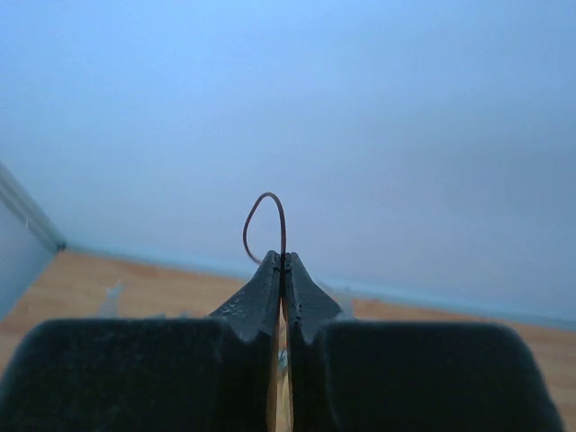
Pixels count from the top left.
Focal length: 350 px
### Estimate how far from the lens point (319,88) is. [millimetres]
The depth is 422 millimetres.

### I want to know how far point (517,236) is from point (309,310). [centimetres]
About 53.7 centimetres.

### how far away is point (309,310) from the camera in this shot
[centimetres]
Point (309,310) sits about 8.5 centimetres away.

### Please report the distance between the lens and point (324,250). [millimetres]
Roughly 641 millimetres from the viewpoint.

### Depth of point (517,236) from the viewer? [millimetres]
Its depth is about 507 millimetres.

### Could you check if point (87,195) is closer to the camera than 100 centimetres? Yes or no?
Yes

